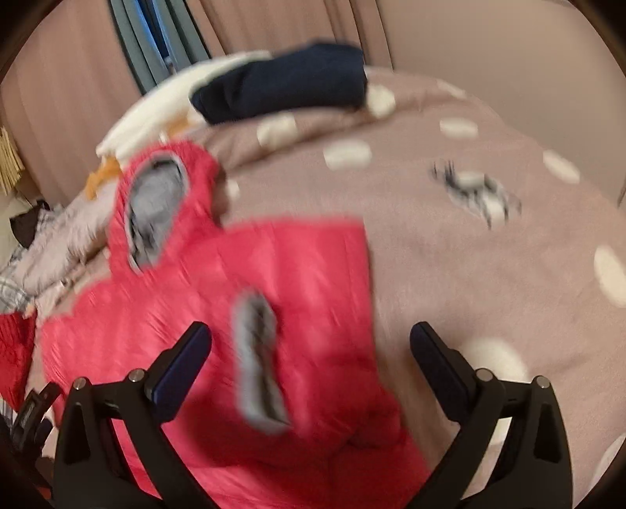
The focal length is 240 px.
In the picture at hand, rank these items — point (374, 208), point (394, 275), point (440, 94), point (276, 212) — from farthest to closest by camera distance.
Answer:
point (440, 94) > point (276, 212) > point (374, 208) > point (394, 275)

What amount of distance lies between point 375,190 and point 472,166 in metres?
0.127

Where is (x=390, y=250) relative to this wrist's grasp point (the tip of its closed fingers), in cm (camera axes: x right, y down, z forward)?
(5.9, -4.0, 5.5)

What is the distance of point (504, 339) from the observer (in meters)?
0.110

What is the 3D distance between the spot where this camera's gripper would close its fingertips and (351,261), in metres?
0.049

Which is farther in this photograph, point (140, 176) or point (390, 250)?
point (140, 176)

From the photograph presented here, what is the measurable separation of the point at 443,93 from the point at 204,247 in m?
0.474

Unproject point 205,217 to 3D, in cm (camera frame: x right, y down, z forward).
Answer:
(-12.3, -4.4, 24.9)

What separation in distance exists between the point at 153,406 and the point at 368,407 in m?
0.106

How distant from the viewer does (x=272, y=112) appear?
0.333 m

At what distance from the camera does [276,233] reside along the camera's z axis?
18.6cm

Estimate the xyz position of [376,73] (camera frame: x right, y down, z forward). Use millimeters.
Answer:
(136, -396, 398)

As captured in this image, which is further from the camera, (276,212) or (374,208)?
(276,212)

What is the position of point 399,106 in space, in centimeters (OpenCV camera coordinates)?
(14.4, -25.1, 32.9)

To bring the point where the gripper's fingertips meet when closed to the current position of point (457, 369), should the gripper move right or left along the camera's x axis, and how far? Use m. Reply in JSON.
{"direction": "right", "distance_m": 0.051}

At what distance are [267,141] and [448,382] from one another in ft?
1.180

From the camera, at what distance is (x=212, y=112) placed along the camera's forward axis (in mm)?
338

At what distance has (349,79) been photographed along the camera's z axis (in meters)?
0.293

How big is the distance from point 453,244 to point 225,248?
188 mm

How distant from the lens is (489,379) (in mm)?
60

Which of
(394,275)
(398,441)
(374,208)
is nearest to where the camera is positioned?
(398,441)

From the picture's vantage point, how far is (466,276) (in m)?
0.148

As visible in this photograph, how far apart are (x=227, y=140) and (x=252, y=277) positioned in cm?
26.7

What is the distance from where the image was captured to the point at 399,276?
0.545 feet

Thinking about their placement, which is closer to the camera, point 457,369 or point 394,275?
point 457,369

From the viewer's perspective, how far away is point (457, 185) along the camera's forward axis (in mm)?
210

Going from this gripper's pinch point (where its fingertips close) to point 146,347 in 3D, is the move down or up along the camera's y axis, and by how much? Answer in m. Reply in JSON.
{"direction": "down", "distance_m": 0.038}
